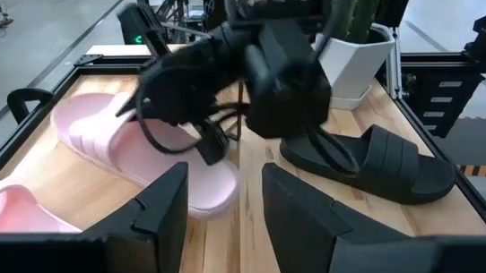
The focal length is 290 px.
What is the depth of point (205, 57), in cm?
27.3
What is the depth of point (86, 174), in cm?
42.6
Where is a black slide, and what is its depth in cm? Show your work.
Pixel: (403, 176)
Edge pixels: (359, 188), (380, 127)
Apparent size = sqrt((380 - 359)^2 + (188 - 127)^2) = 65 px
Actual size: about 9.7 cm
Depth = focal length * actual size / apparent size = 290 * 9.7 / 65 = 43.3 cm
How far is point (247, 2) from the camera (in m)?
0.24
